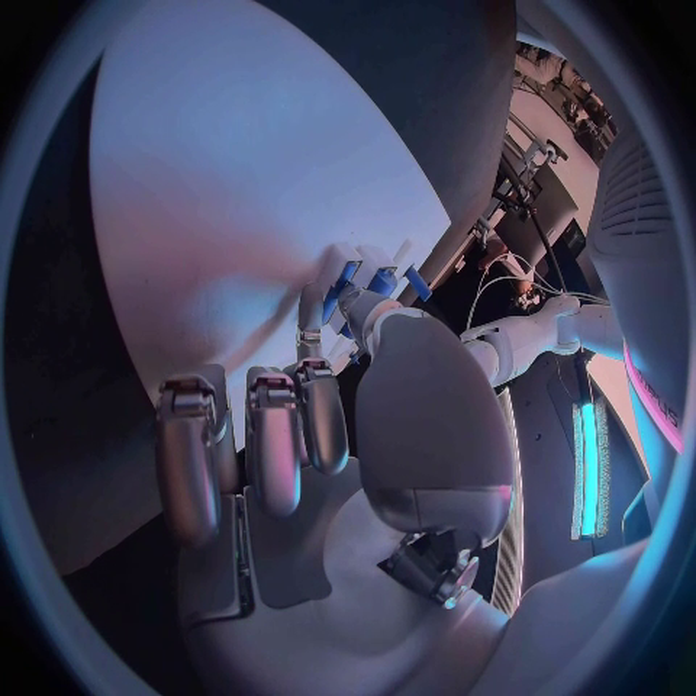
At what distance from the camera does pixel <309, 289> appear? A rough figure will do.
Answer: I'd estimate 12 cm.
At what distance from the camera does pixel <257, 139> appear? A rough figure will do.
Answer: I'd estimate 5 cm.
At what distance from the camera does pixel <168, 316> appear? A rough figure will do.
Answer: I'd estimate 6 cm.
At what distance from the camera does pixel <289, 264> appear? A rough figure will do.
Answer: I'd estimate 10 cm.
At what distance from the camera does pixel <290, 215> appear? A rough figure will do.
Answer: I'd estimate 8 cm.
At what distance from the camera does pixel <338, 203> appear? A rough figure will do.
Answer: I'd estimate 10 cm.
